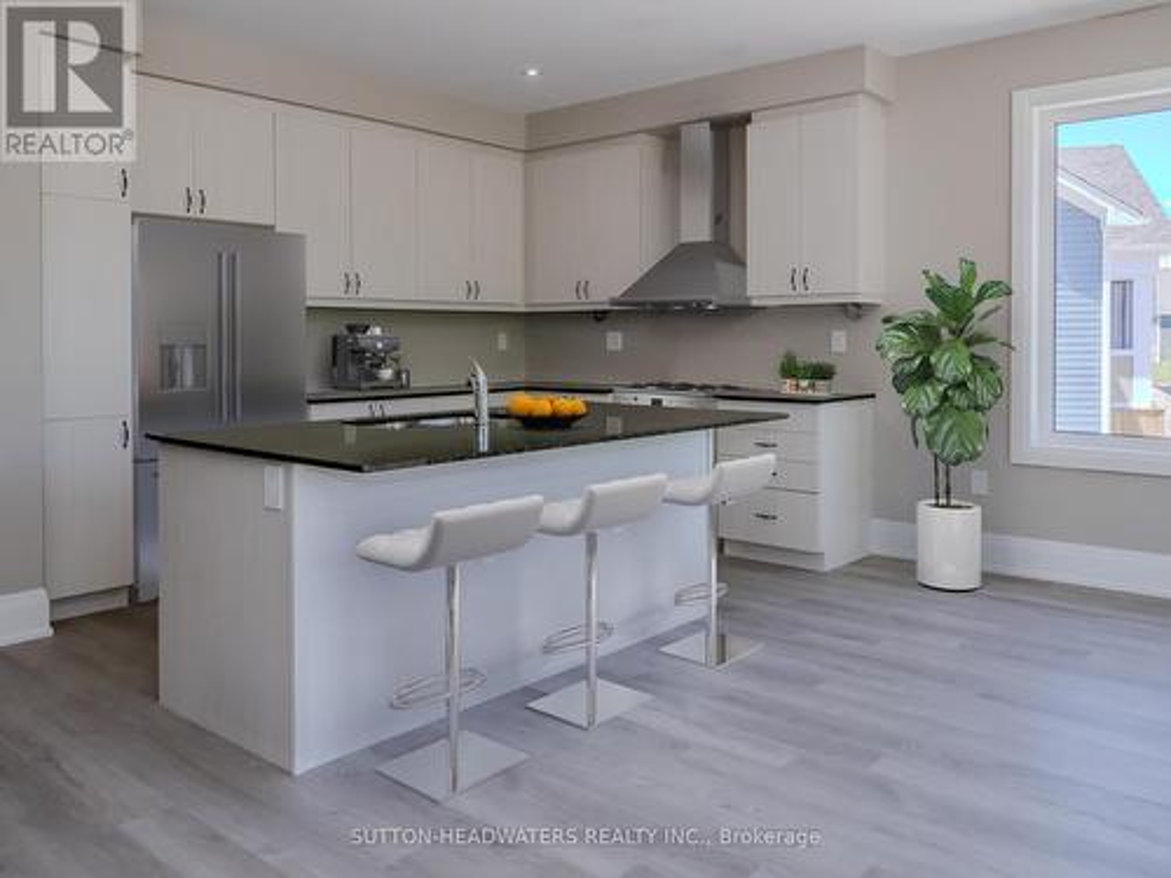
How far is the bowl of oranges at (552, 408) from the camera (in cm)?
346.1
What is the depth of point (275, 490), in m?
2.74
